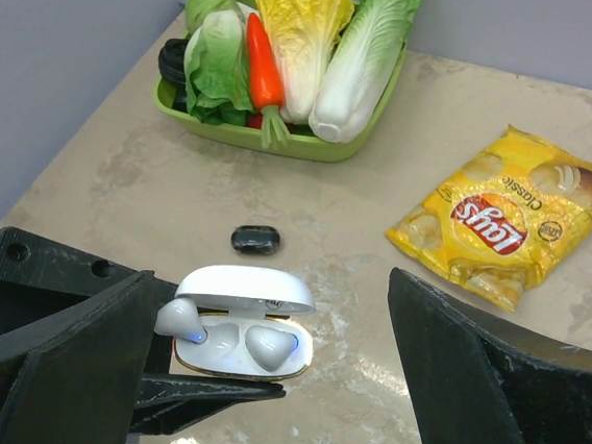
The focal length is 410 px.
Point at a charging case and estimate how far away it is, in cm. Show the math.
Pixel: (249, 296)
Edges: (241, 376), (246, 266)
Size in the image = sqrt((246 - 241)**2 + (376 - 266)**2) = 110 px
True size ~ 4.2 cm
Distance = focal length * true size / size in the image = 410 * 4.2 / 110 = 15.7 cm
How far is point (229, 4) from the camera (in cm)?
60.1
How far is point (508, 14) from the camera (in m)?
0.555
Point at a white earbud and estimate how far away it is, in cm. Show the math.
Pixel: (270, 345)
Edges: (253, 326), (285, 359)
Size in the image = sqrt((285 - 253)**2 + (359 - 326)**2) = 46 px
True size ~ 1.7 cm
Distance = focal length * true size / size in the image = 410 * 1.7 / 46 = 15.2 cm
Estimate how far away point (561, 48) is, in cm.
55.5
